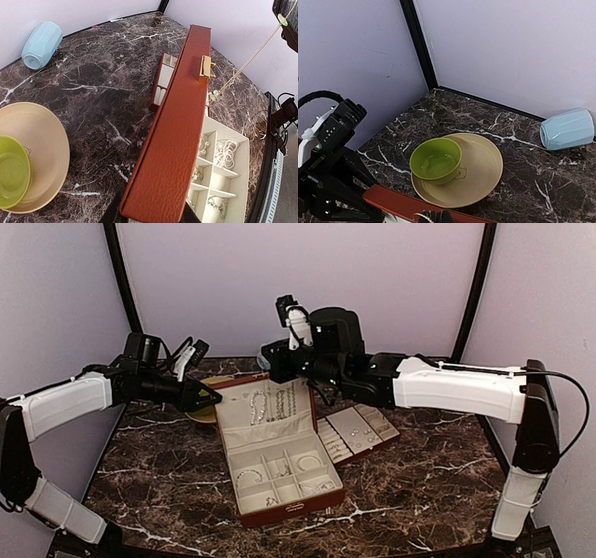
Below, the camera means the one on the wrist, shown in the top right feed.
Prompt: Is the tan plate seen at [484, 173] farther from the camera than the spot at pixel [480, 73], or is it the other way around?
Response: The spot at pixel [480, 73]

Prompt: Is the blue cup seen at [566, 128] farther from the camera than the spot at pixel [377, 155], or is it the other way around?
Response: The spot at pixel [377, 155]

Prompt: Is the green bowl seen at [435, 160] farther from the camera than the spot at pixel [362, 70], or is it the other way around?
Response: The spot at pixel [362, 70]

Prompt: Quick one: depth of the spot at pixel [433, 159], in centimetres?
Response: 48.8 cm

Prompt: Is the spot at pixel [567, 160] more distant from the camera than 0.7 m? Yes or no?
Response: No

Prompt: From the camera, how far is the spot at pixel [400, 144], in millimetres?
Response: 579 mm

